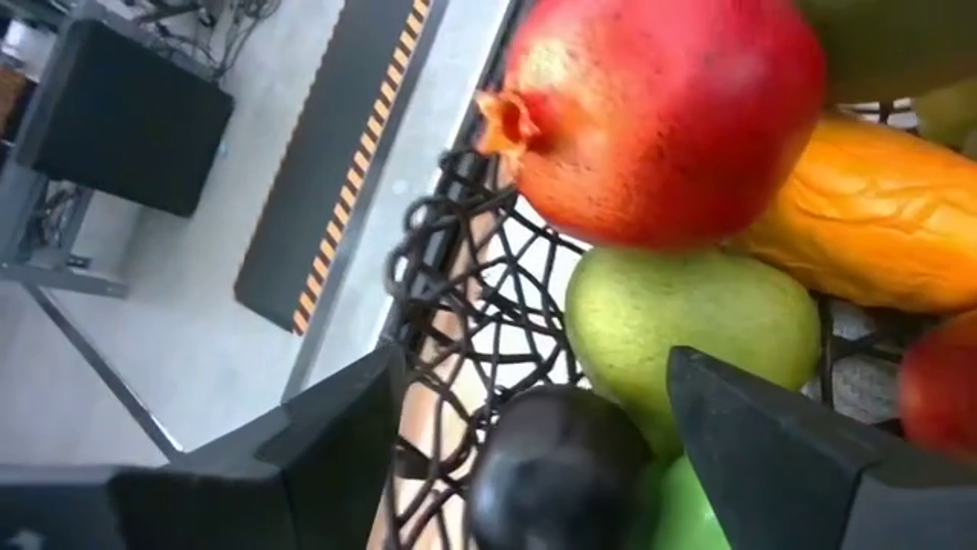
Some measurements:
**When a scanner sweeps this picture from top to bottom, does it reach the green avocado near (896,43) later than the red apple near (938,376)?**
No

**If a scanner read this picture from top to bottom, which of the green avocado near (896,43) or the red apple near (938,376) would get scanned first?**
The green avocado

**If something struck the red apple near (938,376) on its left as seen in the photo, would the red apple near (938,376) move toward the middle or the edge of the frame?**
The edge

